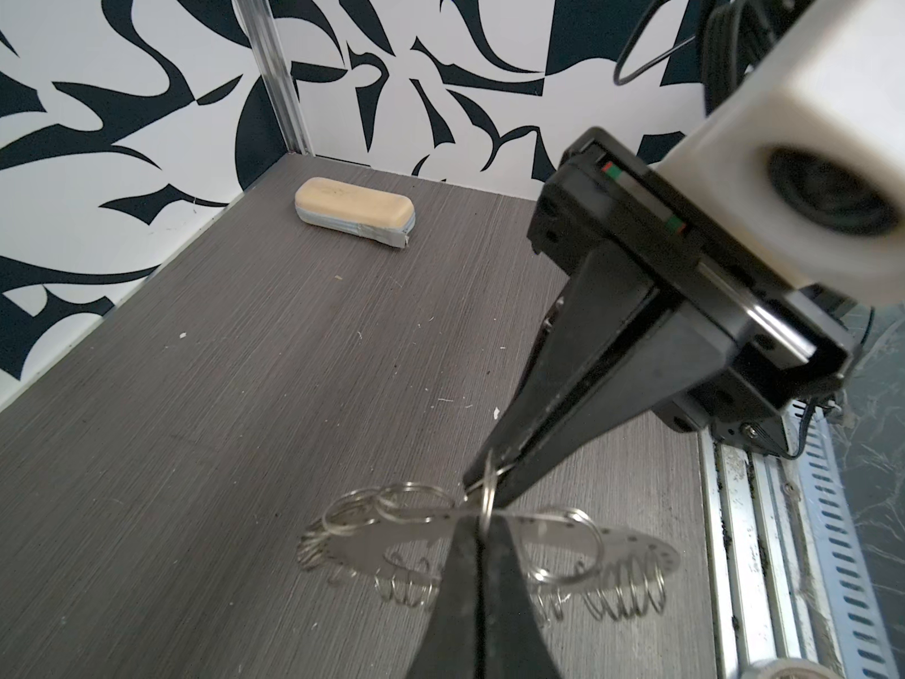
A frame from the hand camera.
Q1. Please check if the beige oblong case's width goes beyond 5 inches. Write 1 for yes and 0 for no.
A1. 0

Q2. Report the depth value at the beige oblong case. Give it in inches. No need to be exact. Number only.
A2. 22

Q3. length the beige oblong case please
Give it in inches. No need to be exact. Number only.
A3. 7

